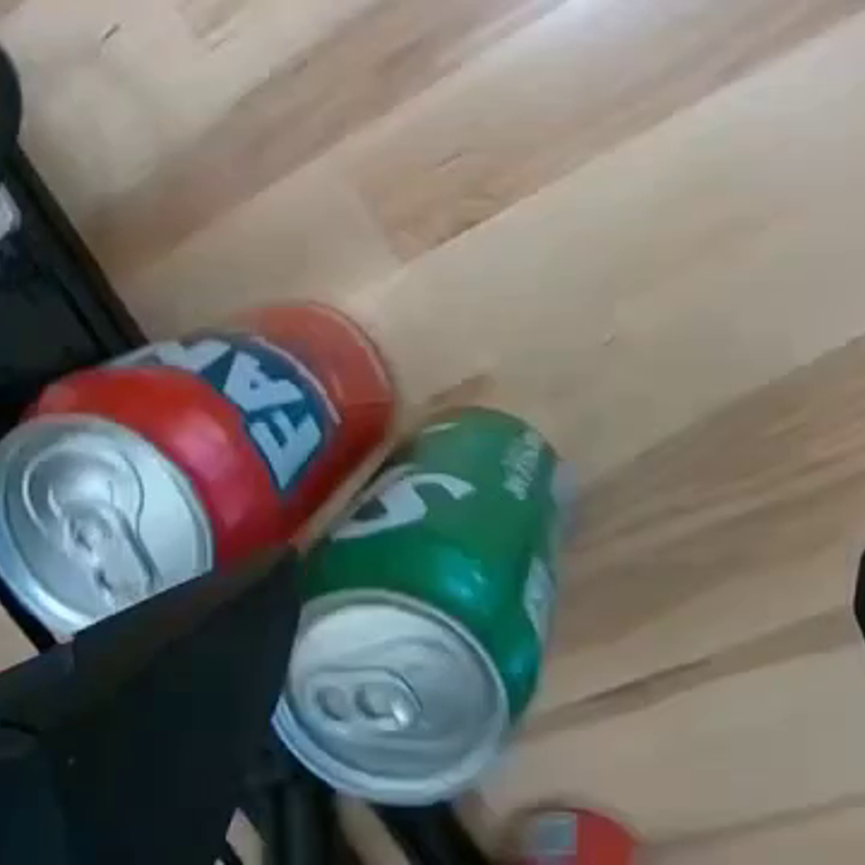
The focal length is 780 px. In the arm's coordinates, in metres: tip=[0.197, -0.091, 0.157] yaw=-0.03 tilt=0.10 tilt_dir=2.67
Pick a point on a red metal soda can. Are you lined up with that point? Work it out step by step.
Red metal soda can: pixel (176, 464)
Where the gripper would land: (580, 353)
Error right in the picture ≈ -0.084 m
Error up in the picture ≈ -0.003 m
Picture right, in the arm's axes = (cos(yaw), sin(yaw)) = (cos(-0.03), sin(-0.03)) = (1.000, -0.030)
Picture up, in the arm's axes = (-sin(yaw), cos(yaw)) = (0.030, 1.000)
Move = error right × picture right + error up × picture up = -0.084 × (1.000, -0.030) + (-0.003) × (0.030, 1.000) = (-0.084, 0.000) m
Target = tip + move = (0.197, -0.091) + (-0.084, 0.000) = (0.113, -0.091) m
Distance to move = √((-0.084)² + 0.000²) = 0.084 m
Lined up (within 0.02 m)? 0.084 ≥ 0.02, so no
